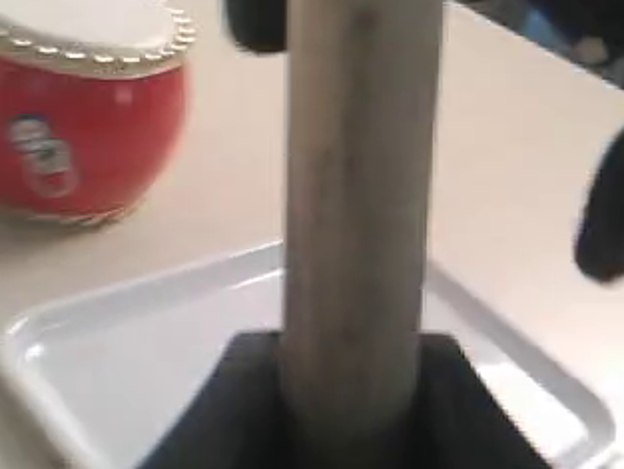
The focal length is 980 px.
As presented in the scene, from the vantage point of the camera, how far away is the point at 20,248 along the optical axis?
0.49 metres

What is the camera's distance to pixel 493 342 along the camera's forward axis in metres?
0.54

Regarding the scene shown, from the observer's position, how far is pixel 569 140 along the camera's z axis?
0.81 m

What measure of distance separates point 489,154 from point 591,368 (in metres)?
0.23

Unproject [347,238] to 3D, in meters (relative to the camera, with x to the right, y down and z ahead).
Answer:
(0.003, 0.000, 0.086)

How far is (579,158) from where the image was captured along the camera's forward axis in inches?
30.74

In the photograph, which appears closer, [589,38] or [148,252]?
[589,38]

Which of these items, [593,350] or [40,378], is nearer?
[40,378]

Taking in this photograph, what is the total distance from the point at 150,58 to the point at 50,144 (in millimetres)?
64

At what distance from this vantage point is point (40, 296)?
470mm

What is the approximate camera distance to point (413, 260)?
0.09 m

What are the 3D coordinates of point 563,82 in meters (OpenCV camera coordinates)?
(0.238, -0.143, 0.913)

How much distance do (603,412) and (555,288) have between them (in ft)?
0.38

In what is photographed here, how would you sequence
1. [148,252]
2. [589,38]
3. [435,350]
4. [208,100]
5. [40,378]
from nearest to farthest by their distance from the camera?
[435,350], [589,38], [40,378], [148,252], [208,100]

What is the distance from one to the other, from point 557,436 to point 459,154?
282mm

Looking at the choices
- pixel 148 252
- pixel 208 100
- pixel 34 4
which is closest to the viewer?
pixel 34 4

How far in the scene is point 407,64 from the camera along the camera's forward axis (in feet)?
0.27

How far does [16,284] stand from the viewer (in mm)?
473

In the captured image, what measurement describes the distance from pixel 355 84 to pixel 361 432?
1.32 inches

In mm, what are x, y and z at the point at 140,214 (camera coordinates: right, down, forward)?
(-94, -11, 546)

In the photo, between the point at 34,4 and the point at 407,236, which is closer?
the point at 407,236

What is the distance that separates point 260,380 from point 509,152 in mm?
670

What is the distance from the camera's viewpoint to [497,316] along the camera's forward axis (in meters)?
0.55
